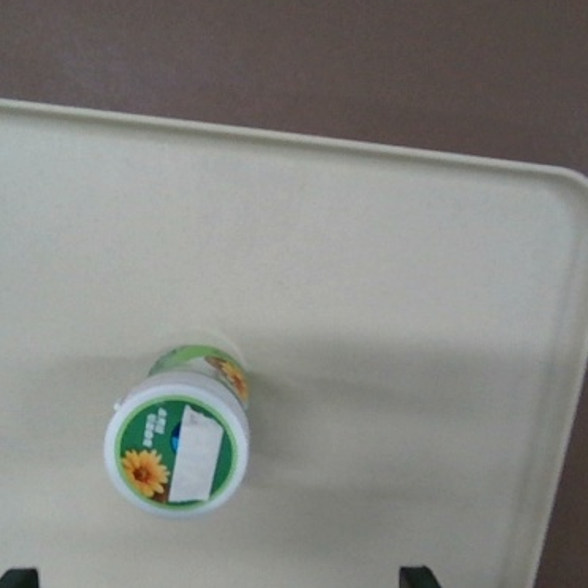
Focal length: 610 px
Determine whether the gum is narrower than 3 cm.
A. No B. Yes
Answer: A
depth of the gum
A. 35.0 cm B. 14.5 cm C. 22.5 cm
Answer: C
